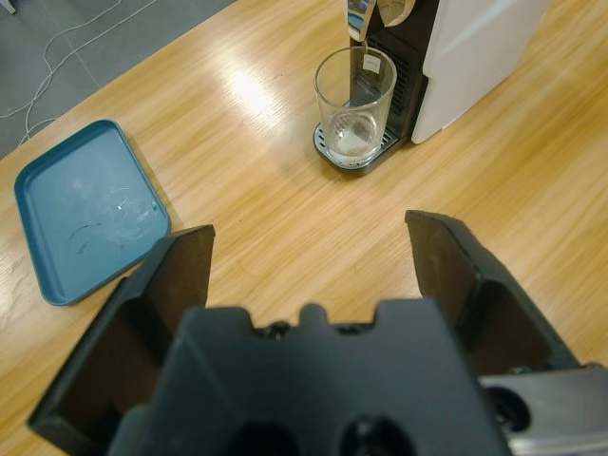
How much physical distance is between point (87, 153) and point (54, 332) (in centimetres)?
24.6

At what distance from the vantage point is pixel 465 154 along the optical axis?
0.333m

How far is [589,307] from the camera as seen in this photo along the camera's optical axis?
0.264m

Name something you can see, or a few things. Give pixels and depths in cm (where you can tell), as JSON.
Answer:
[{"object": "white coffee machine", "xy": [475, 47], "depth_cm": 25.2}, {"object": "blue tray", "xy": [81, 218], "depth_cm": 36.2}, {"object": "clear glass tumbler", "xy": [354, 108]}]

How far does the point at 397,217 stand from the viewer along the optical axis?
0.317 metres

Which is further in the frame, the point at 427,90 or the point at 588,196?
the point at 588,196

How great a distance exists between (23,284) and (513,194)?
59.2 centimetres

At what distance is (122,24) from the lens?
1834 mm

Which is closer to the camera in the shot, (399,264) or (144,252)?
(399,264)

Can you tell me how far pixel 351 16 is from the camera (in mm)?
219

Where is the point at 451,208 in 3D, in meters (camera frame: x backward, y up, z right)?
(-0.313, 0.042, 0.157)

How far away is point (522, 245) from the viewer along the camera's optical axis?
291 millimetres

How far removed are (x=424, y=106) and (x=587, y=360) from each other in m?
0.282

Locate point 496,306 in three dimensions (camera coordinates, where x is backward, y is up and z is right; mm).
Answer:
(-76, -16, 50)

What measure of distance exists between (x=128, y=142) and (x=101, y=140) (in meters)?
0.045

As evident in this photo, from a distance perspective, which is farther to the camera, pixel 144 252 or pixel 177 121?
pixel 177 121

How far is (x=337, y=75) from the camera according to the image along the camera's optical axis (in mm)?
283

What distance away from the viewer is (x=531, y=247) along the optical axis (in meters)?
0.289
